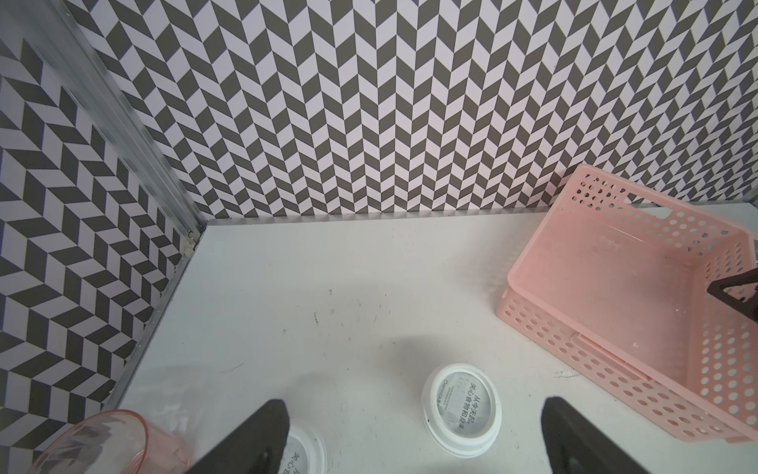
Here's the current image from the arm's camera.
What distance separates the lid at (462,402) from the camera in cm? approx. 24.4 cm
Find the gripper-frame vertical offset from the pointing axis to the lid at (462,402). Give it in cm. down by 13.7 cm
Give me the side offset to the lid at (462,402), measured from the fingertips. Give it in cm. right by 5.7 cm
